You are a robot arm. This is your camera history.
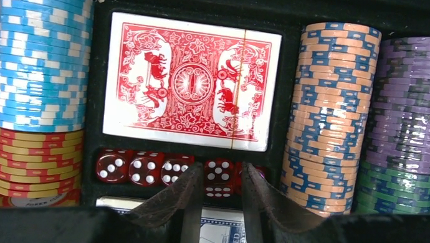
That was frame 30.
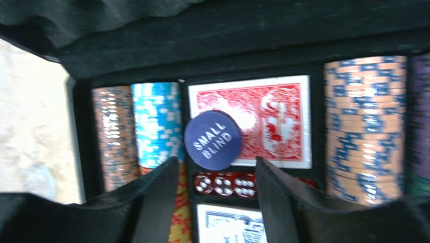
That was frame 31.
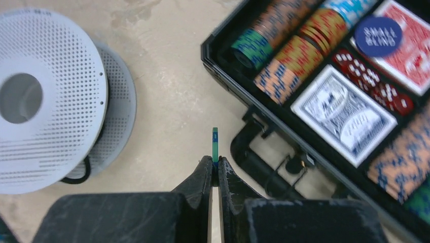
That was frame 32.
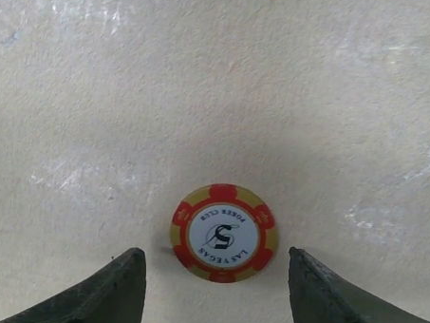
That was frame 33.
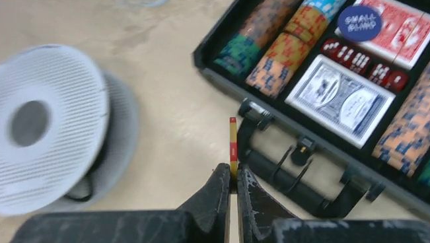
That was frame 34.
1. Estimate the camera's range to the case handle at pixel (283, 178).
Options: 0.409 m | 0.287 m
0.287 m
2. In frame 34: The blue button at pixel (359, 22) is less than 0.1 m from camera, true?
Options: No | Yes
No
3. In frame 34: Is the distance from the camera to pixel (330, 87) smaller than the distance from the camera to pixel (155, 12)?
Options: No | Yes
Yes
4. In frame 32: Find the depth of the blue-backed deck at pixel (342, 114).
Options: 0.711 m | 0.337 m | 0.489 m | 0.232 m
0.232 m
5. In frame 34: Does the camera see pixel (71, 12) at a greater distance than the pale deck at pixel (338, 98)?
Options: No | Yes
Yes
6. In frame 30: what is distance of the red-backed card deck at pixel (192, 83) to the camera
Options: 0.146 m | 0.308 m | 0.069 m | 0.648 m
0.146 m
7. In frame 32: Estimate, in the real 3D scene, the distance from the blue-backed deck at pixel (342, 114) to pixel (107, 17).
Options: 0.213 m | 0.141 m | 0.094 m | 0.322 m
0.322 m
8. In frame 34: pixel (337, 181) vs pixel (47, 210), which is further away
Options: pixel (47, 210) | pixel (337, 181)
pixel (47, 210)
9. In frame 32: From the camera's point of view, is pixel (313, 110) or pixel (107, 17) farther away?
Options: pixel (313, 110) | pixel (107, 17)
pixel (107, 17)
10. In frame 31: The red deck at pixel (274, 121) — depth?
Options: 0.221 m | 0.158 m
0.158 m
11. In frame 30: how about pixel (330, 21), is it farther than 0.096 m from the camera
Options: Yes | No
Yes
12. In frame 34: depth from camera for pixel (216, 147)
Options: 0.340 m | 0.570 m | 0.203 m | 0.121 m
0.340 m
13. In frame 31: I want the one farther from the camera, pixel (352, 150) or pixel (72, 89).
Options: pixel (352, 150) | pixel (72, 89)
pixel (72, 89)
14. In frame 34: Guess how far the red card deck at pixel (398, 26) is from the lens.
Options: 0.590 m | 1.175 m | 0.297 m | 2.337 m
0.297 m
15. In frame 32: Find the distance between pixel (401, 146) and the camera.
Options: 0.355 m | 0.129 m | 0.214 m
0.214 m
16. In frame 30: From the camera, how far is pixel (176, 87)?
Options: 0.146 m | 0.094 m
0.146 m
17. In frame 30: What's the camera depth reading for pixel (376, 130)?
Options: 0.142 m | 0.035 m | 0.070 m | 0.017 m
0.142 m
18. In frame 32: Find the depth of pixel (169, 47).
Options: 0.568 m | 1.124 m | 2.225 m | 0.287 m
0.287 m
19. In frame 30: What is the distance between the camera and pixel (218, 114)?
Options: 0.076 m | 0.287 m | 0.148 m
0.148 m
